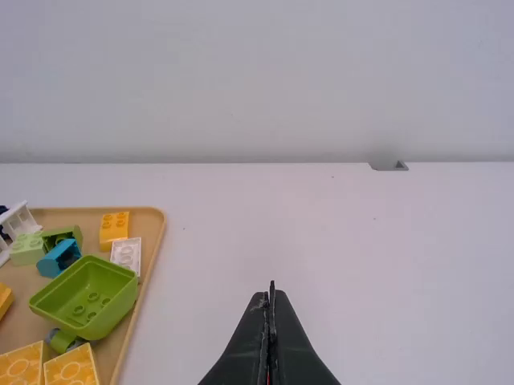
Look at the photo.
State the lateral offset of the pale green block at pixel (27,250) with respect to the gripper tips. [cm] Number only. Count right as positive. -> -26.1
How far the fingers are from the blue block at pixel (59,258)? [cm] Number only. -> 32.0
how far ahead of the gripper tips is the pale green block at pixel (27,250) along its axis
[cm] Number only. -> 21.0
